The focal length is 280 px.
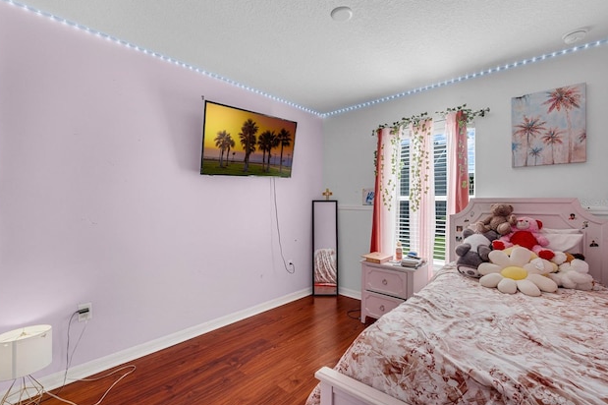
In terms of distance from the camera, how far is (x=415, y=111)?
3.26 m

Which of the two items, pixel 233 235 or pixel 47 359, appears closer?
pixel 47 359

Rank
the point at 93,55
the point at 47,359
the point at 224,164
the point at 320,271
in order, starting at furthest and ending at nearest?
1. the point at 320,271
2. the point at 224,164
3. the point at 93,55
4. the point at 47,359

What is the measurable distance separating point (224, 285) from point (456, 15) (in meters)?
3.04

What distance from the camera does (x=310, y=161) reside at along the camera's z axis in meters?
3.98

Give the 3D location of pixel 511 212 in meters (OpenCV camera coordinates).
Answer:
(1.81, 0.09, 2.48)

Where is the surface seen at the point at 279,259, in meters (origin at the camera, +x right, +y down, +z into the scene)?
(-0.31, 0.71, 3.56)

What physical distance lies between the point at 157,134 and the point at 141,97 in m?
0.31

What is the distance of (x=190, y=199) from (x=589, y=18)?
3.39 m

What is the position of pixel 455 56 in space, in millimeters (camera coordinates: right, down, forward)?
(1307, -1262, 2460)

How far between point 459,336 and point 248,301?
2.43 metres

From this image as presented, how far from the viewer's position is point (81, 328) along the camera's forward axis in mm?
2066

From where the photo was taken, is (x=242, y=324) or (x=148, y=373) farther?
(x=242, y=324)

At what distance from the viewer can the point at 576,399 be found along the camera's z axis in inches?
34.3

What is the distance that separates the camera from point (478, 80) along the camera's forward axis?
284cm

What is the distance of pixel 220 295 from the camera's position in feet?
9.68

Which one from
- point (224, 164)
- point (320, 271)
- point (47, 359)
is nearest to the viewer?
point (47, 359)

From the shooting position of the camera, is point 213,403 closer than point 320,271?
Yes

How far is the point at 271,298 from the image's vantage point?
11.4 feet

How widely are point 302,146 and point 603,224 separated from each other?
299 centimetres

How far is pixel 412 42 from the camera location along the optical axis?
7.35ft

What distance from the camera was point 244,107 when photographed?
124 inches

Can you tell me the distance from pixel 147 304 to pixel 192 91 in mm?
1980
